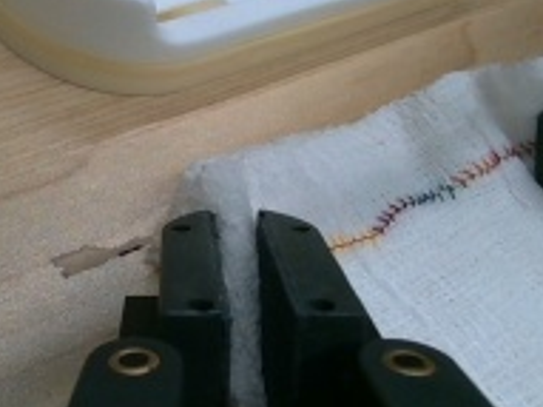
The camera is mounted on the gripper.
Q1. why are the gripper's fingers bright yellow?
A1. they're not, they're black

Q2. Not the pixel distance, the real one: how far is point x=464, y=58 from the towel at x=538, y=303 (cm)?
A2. 9.1 cm

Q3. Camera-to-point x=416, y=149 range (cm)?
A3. 14.6 cm

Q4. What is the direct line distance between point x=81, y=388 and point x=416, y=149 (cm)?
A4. 10.4 cm

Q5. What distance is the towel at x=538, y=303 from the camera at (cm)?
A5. 12.7 cm

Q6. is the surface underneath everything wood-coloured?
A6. yes, it's a light wood colour

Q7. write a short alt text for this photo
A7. a black gripper pinching the edge of a white cloth with colourful stitching on a wooden surface.

